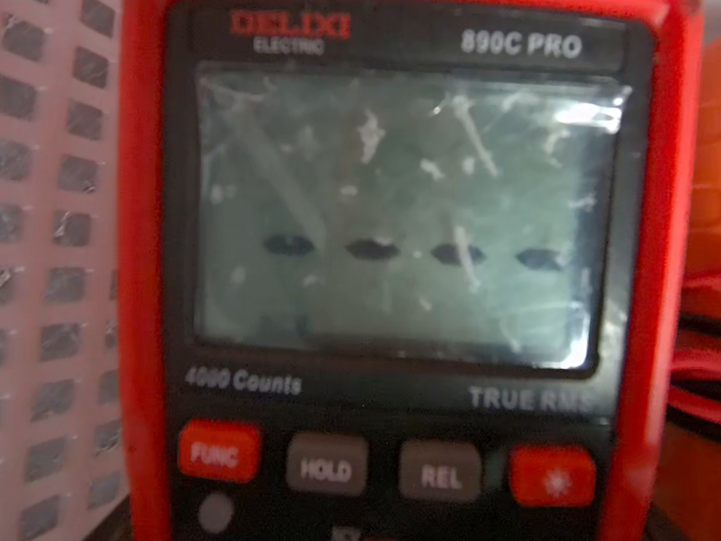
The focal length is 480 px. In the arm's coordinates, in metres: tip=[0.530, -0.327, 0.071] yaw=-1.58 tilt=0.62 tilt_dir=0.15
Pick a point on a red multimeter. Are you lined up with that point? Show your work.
Red multimeter: at (389, 420)
Going straight down, the gripper lands at: (378, 487)
Gap right in the image ≈ 0.006 m
Gap up in the image ≈ 0.020 m
Image right, in the arm's axes = (cos(yaw), sin(yaw)) = (cos(-1.58), sin(-1.58)) = (-0.009, -1.000)
Image up, in the arm's axes = (-sin(yaw), cos(yaw)) = (1.000, -0.009)
Move = gap right · image right + gap up · image up = 0.006 · (-0.009, -1.000) + 0.020 · (1.000, -0.009) = (0.020, -0.006) m
Goal = tip + move = (0.530, -0.327) + (0.020, -0.006) = (0.550, -0.333) m
Length of the move = √(0.020² + (-0.006)²) = 0.021 m
Lined up (within 0.02 m)? 0.021 ≥ 0.02, so no
